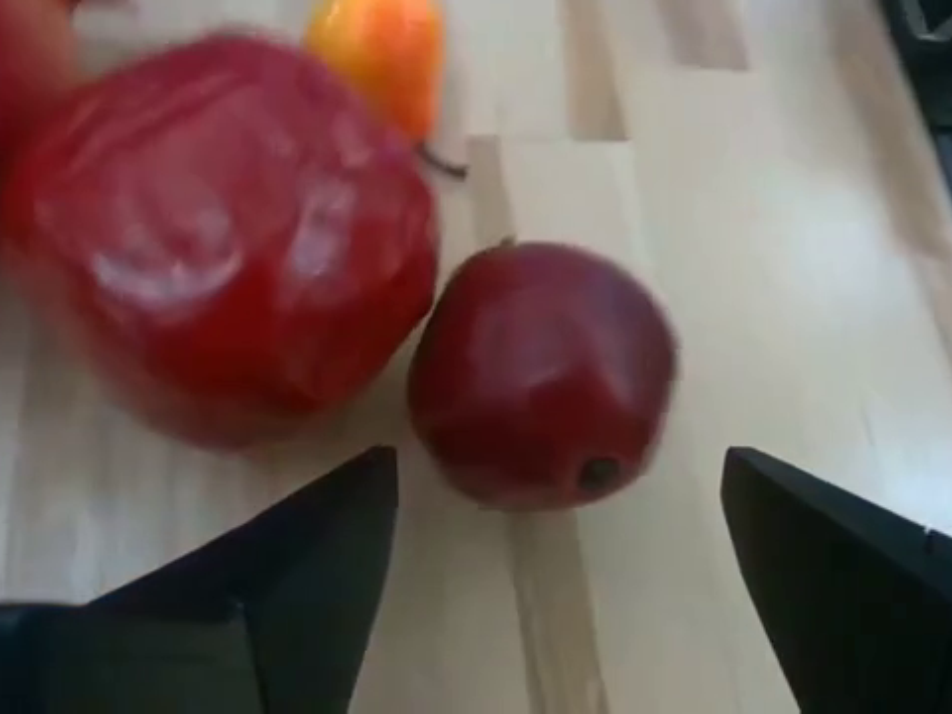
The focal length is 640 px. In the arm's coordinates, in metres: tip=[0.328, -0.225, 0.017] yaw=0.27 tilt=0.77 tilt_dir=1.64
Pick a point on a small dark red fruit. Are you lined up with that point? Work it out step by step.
Small dark red fruit: at (540, 377)
Going straight down, the gripper lands at: (573, 475)
Gap right in the picture ≈ -0.010 m
Gap up in the picture ≈ 0.009 m
Picture right, in the arm's axes = (cos(yaw), sin(yaw)) = (cos(0.27), sin(0.27)) = (0.964, 0.267)
Picture up, in the arm's axes = (-sin(yaw), cos(yaw)) = (-0.267, 0.964)
Move = gap right * picture right + gap up * picture up = -0.010 * (0.964, 0.267) + 0.009 * (-0.267, 0.964) = (-0.012, 0.006) m
Goal = tip + move = (0.328, -0.225) + (-0.012, 0.006) = (0.316, -0.219) m
Distance to move = sqrt((-0.012)^2 + 0.006^2) = 0.013 m
Lined up (within 0.02 m)? 0.013 < 0.02, so yes
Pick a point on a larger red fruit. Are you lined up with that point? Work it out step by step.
Larger red fruit: at (215, 227)
Going straight down, the gripper lands at: (573, 475)
Gap right in the picture ≈ -0.054 m
Gap up in the picture ≈ 0.021 m
Picture right, in the arm's axes = (cos(yaw), sin(yaw)) = (cos(0.27), sin(0.27)) = (0.964, 0.267)
Picture up, in the arm's axes = (-sin(yaw), cos(yaw)) = (-0.267, 0.964)
Move = gap right * picture right + gap up * picture up = -0.054 * (0.964, 0.267) + 0.021 * (-0.267, 0.964) = (-0.058, 0.006) m
Goal = tip + move = (0.328, -0.225) + (-0.058, 0.006) = (0.270, -0.219) m
Distance to move = sqrt((-0.058)^2 + 0.006^2) = 0.058 m
Lined up (within 0.02 m)? 0.058 >= 0.02, so no
